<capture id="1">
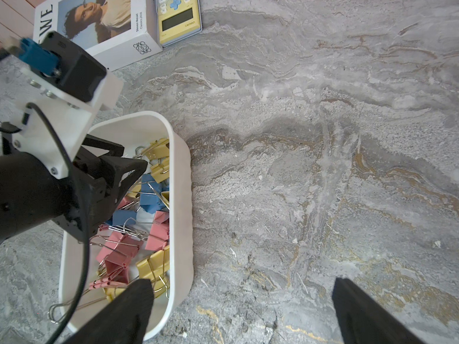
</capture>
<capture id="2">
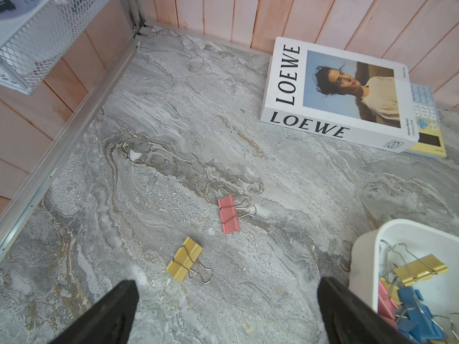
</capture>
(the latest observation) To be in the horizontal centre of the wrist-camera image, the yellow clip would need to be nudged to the left.
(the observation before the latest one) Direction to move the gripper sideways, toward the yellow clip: left.
